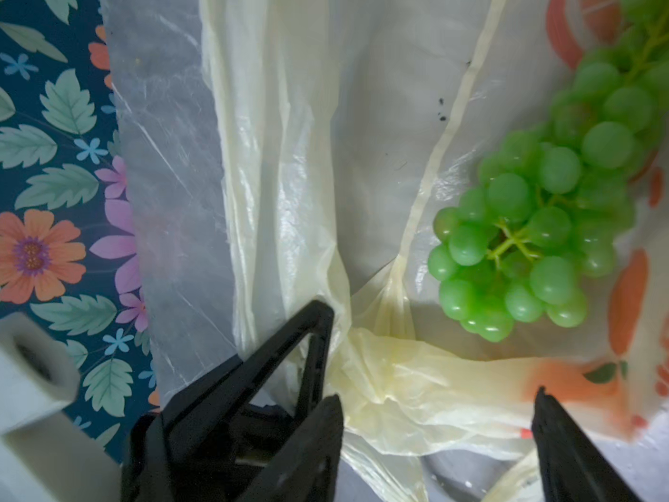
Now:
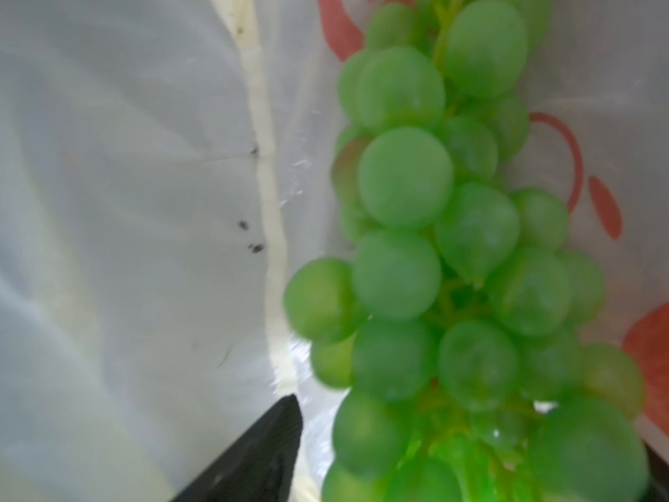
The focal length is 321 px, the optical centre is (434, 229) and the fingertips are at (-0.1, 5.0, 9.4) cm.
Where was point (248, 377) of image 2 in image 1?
[405, 185]
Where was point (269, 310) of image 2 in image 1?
[434, 154]
